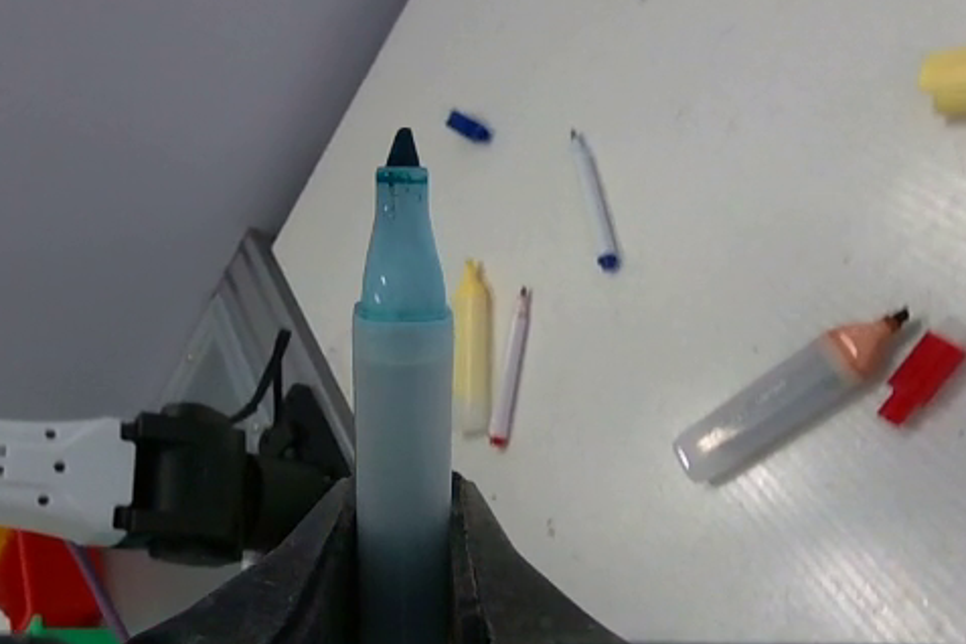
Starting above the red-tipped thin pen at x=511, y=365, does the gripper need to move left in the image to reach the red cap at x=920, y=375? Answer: no
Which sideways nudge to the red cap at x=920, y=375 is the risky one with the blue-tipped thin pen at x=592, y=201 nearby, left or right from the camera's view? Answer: left
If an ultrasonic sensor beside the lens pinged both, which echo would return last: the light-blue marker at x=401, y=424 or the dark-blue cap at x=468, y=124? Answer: the dark-blue cap
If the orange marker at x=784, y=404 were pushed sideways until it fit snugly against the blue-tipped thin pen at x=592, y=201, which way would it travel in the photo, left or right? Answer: left
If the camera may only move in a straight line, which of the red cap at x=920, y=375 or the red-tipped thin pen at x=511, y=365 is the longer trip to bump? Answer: the red-tipped thin pen
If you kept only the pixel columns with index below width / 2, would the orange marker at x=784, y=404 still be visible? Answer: no
